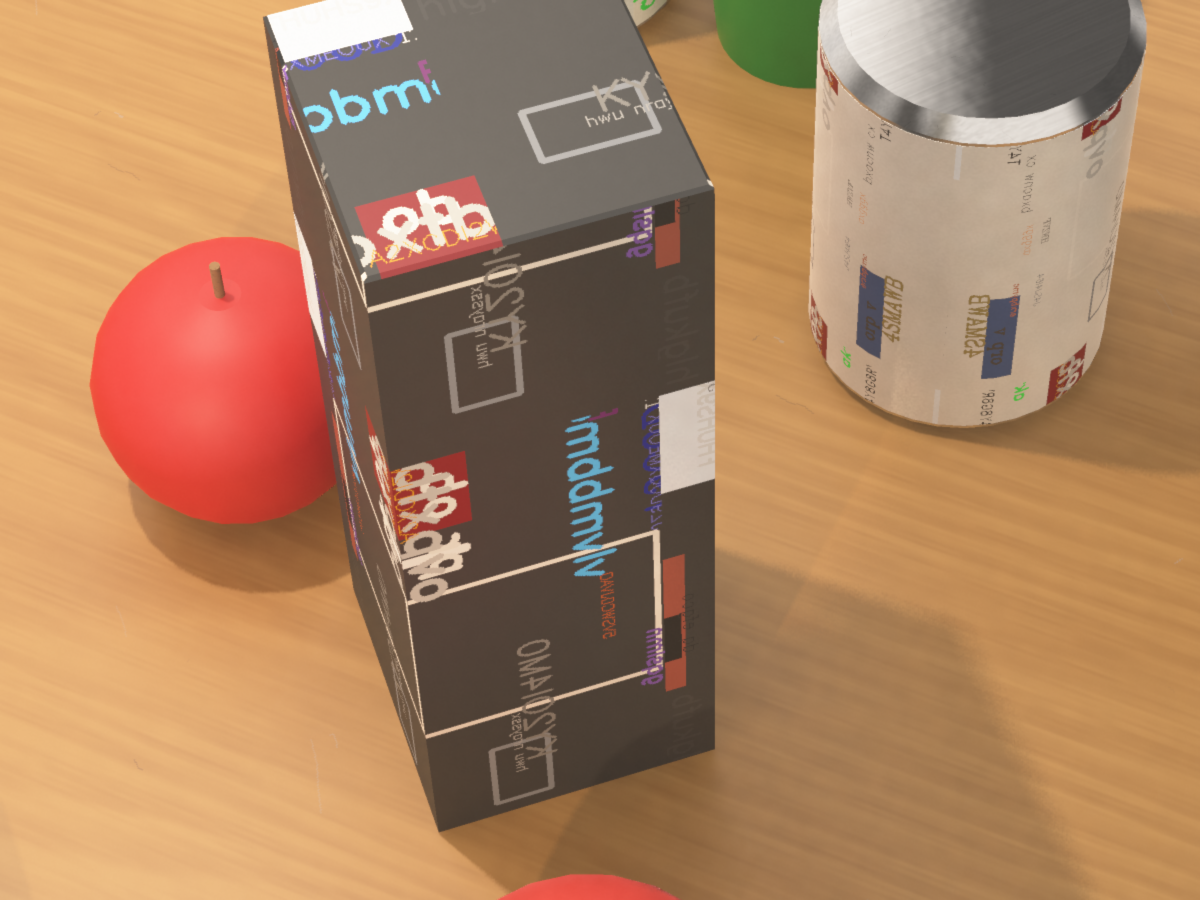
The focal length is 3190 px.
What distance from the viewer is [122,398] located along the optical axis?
0.739 meters

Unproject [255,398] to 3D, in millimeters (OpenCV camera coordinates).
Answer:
(-79, -12, 731)

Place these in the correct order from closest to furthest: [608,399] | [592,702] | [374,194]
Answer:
[374,194] < [608,399] < [592,702]

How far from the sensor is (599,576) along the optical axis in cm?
66.4

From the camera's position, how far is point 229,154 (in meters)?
0.851

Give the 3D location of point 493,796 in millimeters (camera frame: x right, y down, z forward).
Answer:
(-24, 78, 717)

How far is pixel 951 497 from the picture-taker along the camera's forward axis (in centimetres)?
77.5

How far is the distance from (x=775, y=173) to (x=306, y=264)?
0.214 m

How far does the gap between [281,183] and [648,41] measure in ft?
0.359

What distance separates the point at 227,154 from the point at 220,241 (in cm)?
10.1

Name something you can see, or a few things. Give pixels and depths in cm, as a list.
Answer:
- can (969,198): 71.7 cm

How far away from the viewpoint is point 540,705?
27.35 inches

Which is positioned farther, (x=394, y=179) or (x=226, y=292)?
(x=226, y=292)

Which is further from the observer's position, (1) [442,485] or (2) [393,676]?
(2) [393,676]

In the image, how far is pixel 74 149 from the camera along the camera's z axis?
2.801 ft

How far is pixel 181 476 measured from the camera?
0.740 meters

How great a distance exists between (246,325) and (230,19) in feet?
0.573

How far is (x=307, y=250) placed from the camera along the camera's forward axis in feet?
2.131
